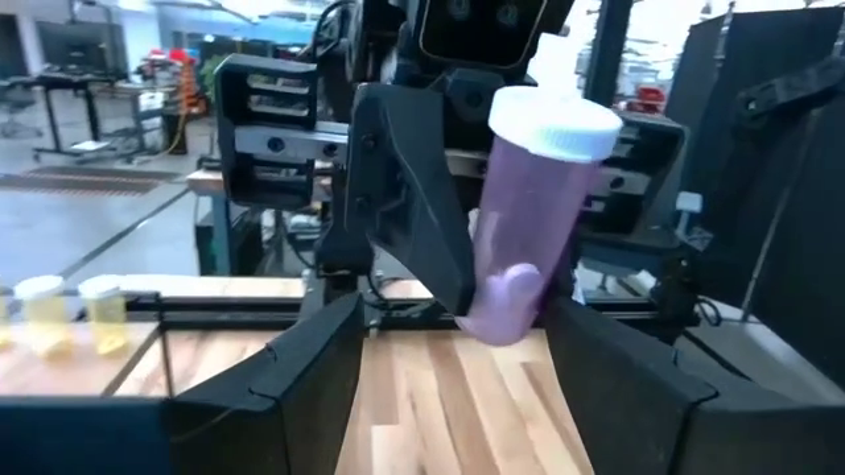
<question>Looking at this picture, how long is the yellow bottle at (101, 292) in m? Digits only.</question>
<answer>0.066</answer>
